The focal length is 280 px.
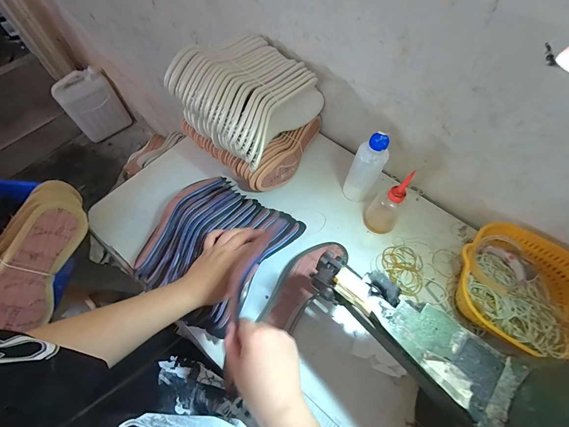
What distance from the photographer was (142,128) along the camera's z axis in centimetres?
166.8

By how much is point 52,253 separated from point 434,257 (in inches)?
27.54

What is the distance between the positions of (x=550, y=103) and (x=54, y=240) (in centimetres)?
77.9

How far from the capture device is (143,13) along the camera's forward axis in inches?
32.33

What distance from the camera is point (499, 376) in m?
0.310

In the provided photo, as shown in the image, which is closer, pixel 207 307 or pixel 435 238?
pixel 207 307

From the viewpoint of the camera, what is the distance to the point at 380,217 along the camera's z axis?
57.8 centimetres

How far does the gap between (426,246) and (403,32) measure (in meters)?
0.385

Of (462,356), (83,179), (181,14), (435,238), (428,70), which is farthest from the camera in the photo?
(83,179)

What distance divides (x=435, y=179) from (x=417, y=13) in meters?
0.309

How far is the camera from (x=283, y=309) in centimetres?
49.2

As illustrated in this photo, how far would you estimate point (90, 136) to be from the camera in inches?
61.06

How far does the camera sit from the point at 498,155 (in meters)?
0.474

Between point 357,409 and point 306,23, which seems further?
point 306,23

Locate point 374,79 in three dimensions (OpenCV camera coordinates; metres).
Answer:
(0.165, -0.246, 0.520)

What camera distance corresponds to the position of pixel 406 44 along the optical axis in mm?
440

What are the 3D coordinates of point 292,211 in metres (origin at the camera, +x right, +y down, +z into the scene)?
(0.016, -0.005, 0.601)

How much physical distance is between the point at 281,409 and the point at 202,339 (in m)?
0.234

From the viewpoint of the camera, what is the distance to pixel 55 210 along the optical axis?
48.4 centimetres

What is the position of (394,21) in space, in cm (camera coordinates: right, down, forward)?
(16.6, -29.1, 42.8)

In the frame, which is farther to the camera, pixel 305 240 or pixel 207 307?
pixel 305 240

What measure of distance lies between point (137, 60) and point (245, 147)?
0.899 meters

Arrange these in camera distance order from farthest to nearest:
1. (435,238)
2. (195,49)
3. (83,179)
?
(83,179) → (435,238) → (195,49)
